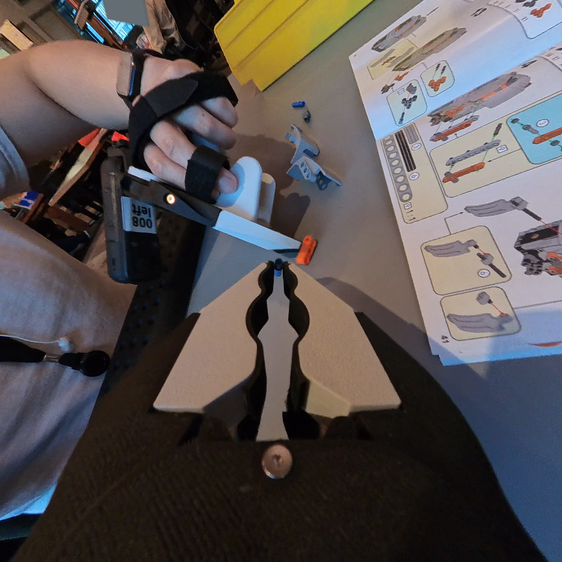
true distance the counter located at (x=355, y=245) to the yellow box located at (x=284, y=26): 14.7 inches
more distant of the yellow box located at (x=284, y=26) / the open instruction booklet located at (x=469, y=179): the yellow box
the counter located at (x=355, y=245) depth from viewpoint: 7.4 inches
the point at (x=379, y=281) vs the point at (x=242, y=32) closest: the point at (x=379, y=281)
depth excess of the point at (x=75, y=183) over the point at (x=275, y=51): 83.4 inches
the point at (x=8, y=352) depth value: 10.2 inches
